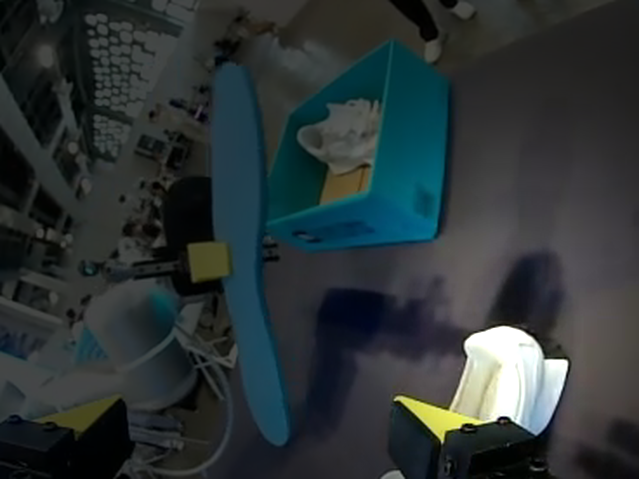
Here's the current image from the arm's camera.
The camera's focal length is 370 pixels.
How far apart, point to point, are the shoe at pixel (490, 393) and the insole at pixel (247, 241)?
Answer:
27.4 cm
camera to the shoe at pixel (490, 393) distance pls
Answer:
30.6 cm
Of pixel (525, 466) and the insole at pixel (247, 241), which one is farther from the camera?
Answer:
The insole at pixel (247, 241)
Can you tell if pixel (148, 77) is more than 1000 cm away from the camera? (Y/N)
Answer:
N
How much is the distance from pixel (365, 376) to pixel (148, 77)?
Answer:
793.8 cm
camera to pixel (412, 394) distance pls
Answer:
44.7 cm
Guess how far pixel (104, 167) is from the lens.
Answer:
649.4 cm
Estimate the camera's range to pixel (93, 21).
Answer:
539.2 cm
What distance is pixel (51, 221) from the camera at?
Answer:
606.4 cm
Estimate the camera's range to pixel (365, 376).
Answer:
53.3 cm
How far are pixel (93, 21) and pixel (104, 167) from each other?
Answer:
321.7 cm
